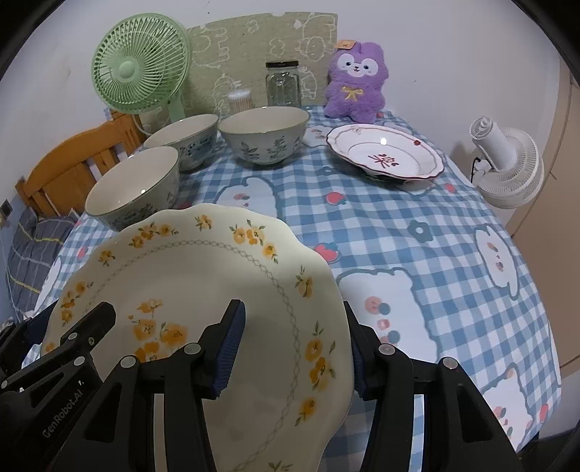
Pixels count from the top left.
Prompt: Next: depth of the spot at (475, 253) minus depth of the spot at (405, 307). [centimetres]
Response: 2.5 centimeters.

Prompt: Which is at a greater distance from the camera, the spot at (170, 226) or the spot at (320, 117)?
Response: The spot at (320, 117).

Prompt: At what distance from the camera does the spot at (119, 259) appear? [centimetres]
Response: 14.7 centimeters.

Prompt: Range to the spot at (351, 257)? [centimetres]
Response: 19.4 centimeters.

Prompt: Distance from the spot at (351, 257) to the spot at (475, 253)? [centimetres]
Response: 15.3 centimeters.

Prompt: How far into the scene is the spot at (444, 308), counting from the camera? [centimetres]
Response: 15.3 centimeters.

